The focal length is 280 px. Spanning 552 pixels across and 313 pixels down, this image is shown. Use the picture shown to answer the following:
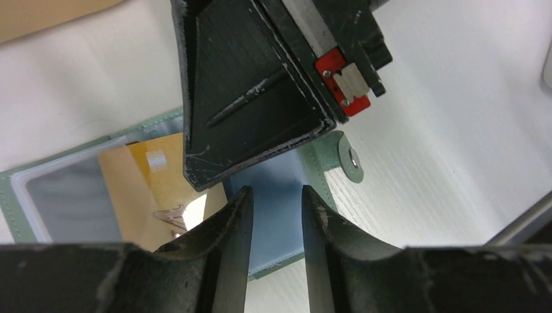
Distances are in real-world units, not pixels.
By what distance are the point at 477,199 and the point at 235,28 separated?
17.9 cm

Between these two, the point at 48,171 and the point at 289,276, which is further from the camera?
the point at 289,276

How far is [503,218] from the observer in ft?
0.592

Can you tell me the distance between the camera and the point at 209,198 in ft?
0.475

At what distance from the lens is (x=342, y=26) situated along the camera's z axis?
0.232 ft

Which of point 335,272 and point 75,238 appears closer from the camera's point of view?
point 335,272

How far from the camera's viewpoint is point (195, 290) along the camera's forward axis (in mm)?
52

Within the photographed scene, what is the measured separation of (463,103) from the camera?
0.577 feet

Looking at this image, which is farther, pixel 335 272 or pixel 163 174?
pixel 163 174

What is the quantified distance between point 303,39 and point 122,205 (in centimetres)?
11.7

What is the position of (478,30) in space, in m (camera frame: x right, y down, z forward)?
(0.126, -0.080, 0.176)

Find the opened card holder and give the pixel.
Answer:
[322, 166]

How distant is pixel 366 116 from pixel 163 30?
0.125 metres

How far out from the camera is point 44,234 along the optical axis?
13.3cm

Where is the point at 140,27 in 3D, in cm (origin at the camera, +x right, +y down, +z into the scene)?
(-7.6, -7.1, 15.2)

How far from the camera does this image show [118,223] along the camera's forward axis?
13.7cm

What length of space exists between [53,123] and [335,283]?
0.163 meters

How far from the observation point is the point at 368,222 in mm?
169
